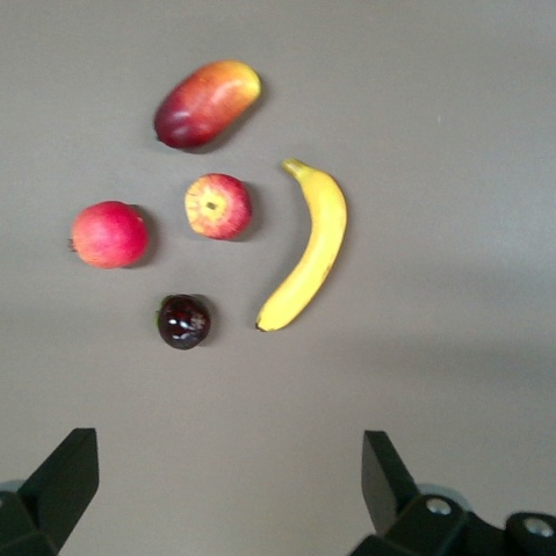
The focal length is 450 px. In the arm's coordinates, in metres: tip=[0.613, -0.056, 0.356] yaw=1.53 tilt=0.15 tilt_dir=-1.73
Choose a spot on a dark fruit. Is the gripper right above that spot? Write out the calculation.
Dark fruit: at (182, 322)
Where the gripper would land: (293, 318)
Gap right in the image ~ -0.118 m
Gap up in the image ~ -0.001 m
Image right, in the arm's axes = (cos(yaw), sin(yaw)) = (cos(1.53), sin(1.53)) = (0.041, 0.999)
Image up, in the arm's axes = (-sin(yaw), cos(yaw)) = (-0.999, 0.041)
Move = gap right * image right + gap up * image up = -0.118 * (0.041, 0.999) + (-0.001) * (-0.999, 0.041) = (-0.004, -0.118) m
Goal = tip + move = (0.613, -0.056) + (-0.004, -0.118) = (0.609, -0.174) m
Distance to move = sqrt((-0.004)**2 + (-0.118)**2) = 0.118 m
Lined up (within 0.02 m)? 0.118 >= 0.02, so no
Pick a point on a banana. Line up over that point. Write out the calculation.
Banana: at (291, 296)
Where the gripper would land: (293, 318)
Gap right in the image ~ -0.001 m
Gap up in the image ~ 0.025 m
Image right, in the arm's axes = (cos(yaw), sin(yaw)) = (cos(1.53), sin(1.53)) = (0.041, 0.999)
Image up, in the arm's axes = (-sin(yaw), cos(yaw)) = (-0.999, 0.041)
Move = gap right * image right + gap up * image up = -0.001 * (0.041, 0.999) + 0.025 * (-0.999, 0.041) = (-0.025, 0.000) m
Goal = tip + move = (0.613, -0.056) + (-0.025, 0.000) = (0.588, -0.056) m
Distance to move = sqrt((-0.025)**2 + 0.000**2) = 0.025 m
Lined up before the move (within 0.02 m)? 0.025 >= 0.02, so no
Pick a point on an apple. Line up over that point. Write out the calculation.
Apple: at (216, 200)
Where the gripper would land: (293, 318)
Gap right in the image ~ -0.073 m
Gap up in the image ~ 0.126 m
Image right, in the arm's axes = (cos(yaw), sin(yaw)) = (cos(1.53), sin(1.53)) = (0.041, 0.999)
Image up, in the arm's axes = (-sin(yaw), cos(yaw)) = (-0.999, 0.041)
Move = gap right * image right + gap up * image up = -0.073 * (0.041, 0.999) + 0.126 * (-0.999, 0.041) = (-0.129, -0.068) m
Goal = tip + move = (0.613, -0.056) + (-0.129, -0.068) = (0.484, -0.124) m
Distance to move = sqrt((-0.129)**2 + (-0.068)**2) = 0.146 m
Lined up before the move (within 0.02 m)? 0.146 >= 0.02, so no
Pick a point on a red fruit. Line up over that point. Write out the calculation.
Red fruit: at (108, 231)
Where the gripper would land: (293, 318)
Gap right in the image ~ -0.189 m
Gap up in the image ~ 0.097 m
Image right, in the arm's axes = (cos(yaw), sin(yaw)) = (cos(1.53), sin(1.53)) = (0.041, 0.999)
Image up, in the arm's axes = (-sin(yaw), cos(yaw)) = (-0.999, 0.041)
Move = gap right * image right + gap up * image up = -0.189 * (0.041, 0.999) + 0.097 * (-0.999, 0.041) = (-0.105, -0.185) m
Goal = tip + move = (0.613, -0.056) + (-0.105, -0.185) = (0.508, -0.241) m
Distance to move = sqrt((-0.105)**2 + (-0.185)**2) = 0.213 m
Lined up before the move (within 0.02 m)? 0.213 >= 0.02, so no
